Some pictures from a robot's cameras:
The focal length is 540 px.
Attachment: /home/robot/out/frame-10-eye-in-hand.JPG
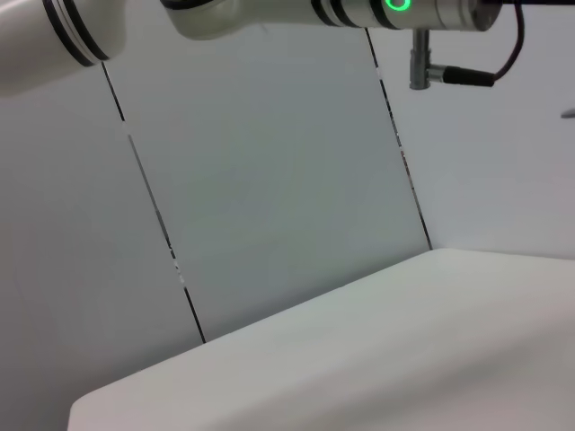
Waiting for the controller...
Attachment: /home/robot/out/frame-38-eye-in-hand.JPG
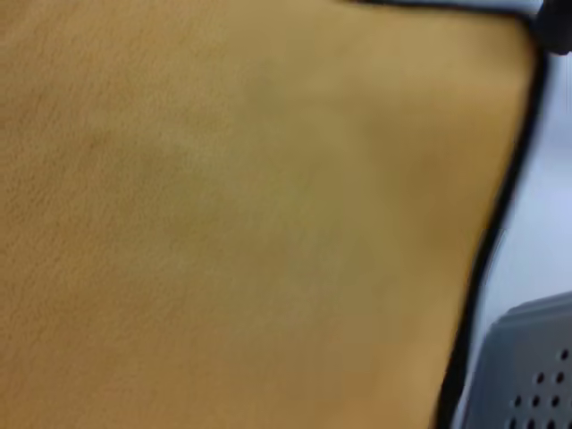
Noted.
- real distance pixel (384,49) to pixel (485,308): 16.6cm
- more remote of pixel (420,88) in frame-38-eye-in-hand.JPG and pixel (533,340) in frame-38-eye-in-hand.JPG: pixel (420,88) in frame-38-eye-in-hand.JPG
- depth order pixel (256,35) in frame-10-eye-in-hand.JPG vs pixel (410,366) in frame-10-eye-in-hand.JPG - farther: pixel (256,35) in frame-10-eye-in-hand.JPG
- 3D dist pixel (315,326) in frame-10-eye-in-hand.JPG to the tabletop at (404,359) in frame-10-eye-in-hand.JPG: 18.3cm
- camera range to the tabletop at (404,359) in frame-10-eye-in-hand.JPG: 53.9cm
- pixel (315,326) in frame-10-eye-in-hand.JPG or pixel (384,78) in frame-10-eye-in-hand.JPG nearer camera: pixel (315,326) in frame-10-eye-in-hand.JPG
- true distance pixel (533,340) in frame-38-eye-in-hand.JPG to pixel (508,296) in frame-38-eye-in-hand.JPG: 5.1cm
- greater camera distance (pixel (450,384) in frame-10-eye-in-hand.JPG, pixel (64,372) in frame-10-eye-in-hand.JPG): pixel (64,372) in frame-10-eye-in-hand.JPG
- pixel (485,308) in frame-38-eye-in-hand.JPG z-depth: 31.4cm
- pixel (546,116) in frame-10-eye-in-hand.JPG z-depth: 62.2cm
